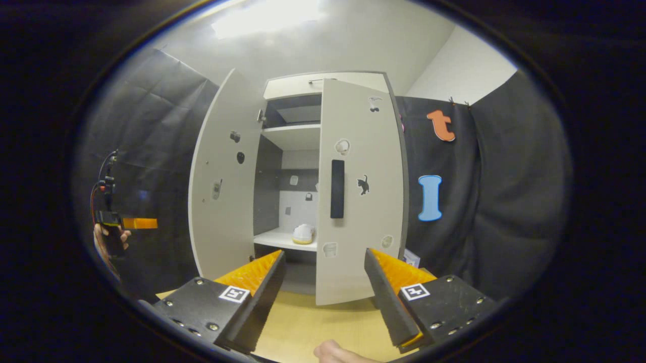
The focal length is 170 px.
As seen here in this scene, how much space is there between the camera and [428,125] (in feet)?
2.809

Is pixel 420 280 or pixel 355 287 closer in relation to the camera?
pixel 420 280

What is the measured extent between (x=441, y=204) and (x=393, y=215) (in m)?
0.654

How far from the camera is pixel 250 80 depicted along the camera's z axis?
41.3 cm

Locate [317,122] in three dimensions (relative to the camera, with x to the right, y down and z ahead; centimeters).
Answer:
(-3.0, -37.6, 78.9)

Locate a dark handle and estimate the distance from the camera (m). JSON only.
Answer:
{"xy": [336, 188], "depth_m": 0.387}

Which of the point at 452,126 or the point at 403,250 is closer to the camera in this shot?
the point at 403,250

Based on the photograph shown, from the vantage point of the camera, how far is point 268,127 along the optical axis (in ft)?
1.996

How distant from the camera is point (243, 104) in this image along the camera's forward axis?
41.7 centimetres

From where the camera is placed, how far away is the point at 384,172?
0.444m

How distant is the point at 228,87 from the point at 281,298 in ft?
2.872

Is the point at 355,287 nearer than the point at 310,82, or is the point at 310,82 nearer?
the point at 355,287

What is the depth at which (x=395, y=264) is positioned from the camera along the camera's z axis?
10.8 cm

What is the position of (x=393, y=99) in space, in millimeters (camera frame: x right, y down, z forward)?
(259, -358, 474)

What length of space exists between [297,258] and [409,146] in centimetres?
97.4

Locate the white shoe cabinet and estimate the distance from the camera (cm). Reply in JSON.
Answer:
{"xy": [298, 85], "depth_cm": 55.3}

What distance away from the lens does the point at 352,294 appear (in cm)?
37.3

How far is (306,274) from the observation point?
0.560 m

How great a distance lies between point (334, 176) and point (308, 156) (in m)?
0.465
